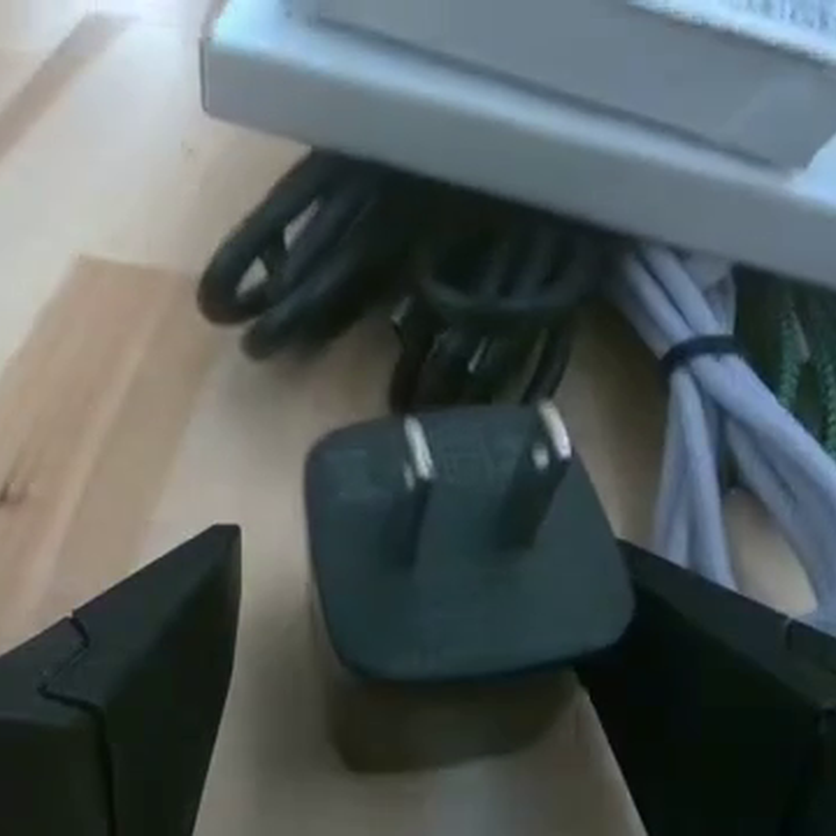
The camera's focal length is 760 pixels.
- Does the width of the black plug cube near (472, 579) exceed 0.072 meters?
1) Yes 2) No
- 2
